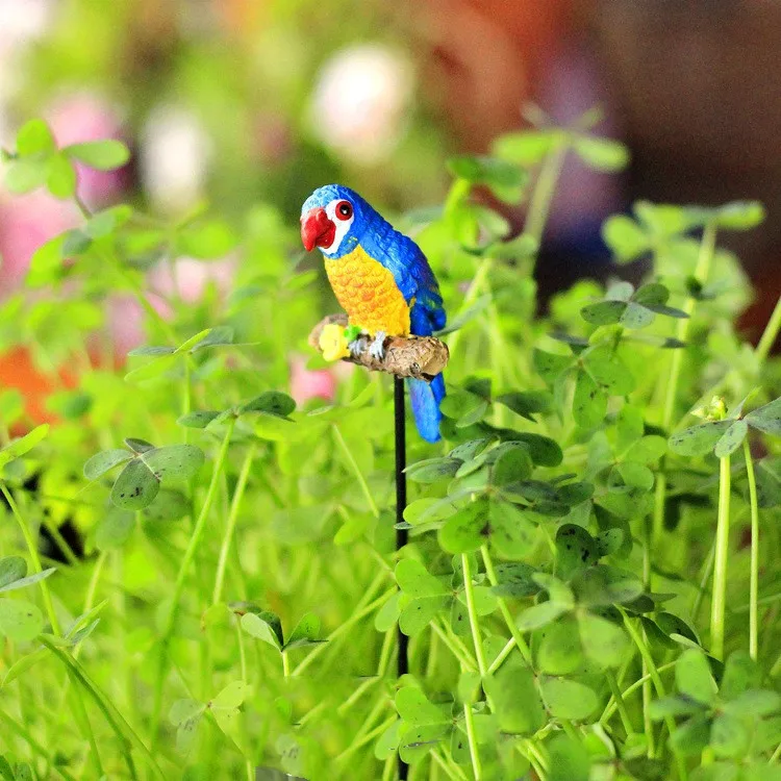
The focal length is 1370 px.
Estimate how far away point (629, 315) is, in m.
0.35
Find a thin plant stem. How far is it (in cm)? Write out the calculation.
Position in the image: (677, 370)
Endpoints: (652, 538), (708, 223)
Apparent size = sqrt((708 - 652)^2 + (538 - 223)^2) = 320 px
Actual size ≈ 9.9 cm
Distance from the camera = focal length * actual size / apparent size = 1370 * 9.9 / 320 = 42.4 cm
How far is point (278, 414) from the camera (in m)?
0.34
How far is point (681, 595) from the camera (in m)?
0.36
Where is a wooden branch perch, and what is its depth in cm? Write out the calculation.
Position in the image: (396, 352)
Endpoints: (310, 333), (446, 364)
Apparent size = sqrt((446 - 310)^2 + (364 - 333)^2) = 139 px
Actual size ≈ 3.3 cm
Distance from the camera = focal length * actual size / apparent size = 1370 * 3.3 / 139 = 32.5 cm
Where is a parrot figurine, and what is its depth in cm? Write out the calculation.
Position in the image: (378, 282)
Endpoints: (326, 186), (438, 438)
Apparent size = sqrt((438 - 326)^2 + (438 - 186)^2) = 276 px
Actual size ≈ 6.8 cm
Distance from the camera = focal length * actual size / apparent size = 1370 * 6.8 / 276 = 33.8 cm
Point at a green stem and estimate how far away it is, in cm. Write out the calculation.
Position in the image: (182, 576)
Endpoints: (151, 738), (229, 420)
Apparent size = sqrt((229 - 151)^2 + (738 - 420)^2) = 327 px
Actual size ≈ 8.1 cm
Distance from the camera = focal length * actual size / apparent size = 1370 * 8.1 / 327 = 33.9 cm
